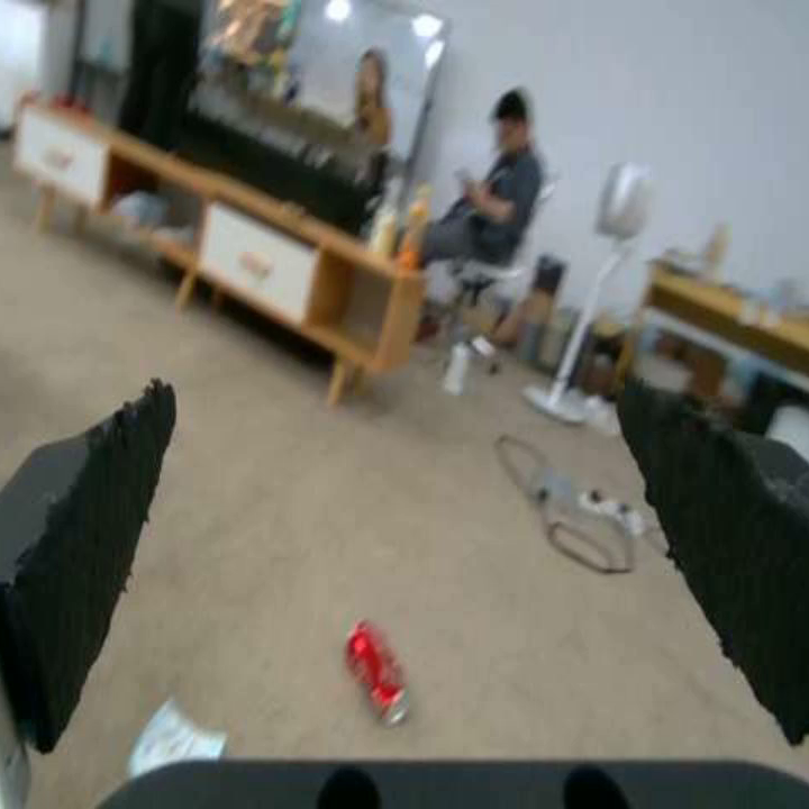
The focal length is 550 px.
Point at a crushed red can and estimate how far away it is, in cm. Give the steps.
Pixel: (374, 671)
Endpoints: (360, 683), (396, 661)
Size in the image = √((396 − 360)² + (683 − 661)²) = 42 px
Physical size ≈ 6.2 cm
Distance = focal length × physical size ÷ size in the image = 550 × 6.2 ÷ 42 = 81.2 cm
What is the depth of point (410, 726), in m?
0.834
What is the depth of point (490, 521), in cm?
154.9
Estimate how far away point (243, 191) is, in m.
1.969
